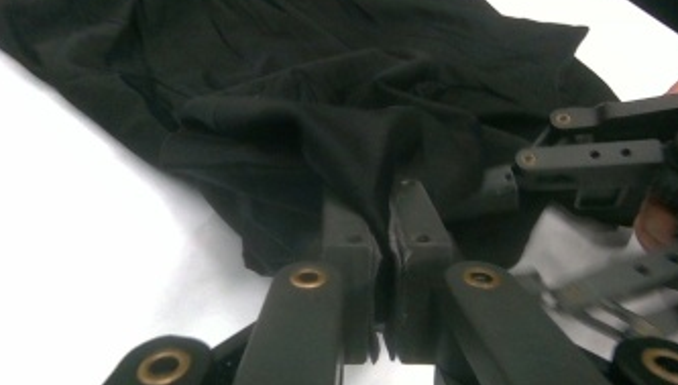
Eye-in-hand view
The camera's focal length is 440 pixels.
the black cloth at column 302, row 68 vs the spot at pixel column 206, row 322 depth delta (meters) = 0.063
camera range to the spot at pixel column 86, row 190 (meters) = 0.166
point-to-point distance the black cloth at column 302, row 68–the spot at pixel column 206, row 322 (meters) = 0.128
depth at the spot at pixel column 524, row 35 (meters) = 0.291
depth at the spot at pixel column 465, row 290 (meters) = 0.068
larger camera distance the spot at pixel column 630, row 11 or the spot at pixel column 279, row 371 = spot at pixel column 630, row 11
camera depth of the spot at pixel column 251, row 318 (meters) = 0.161
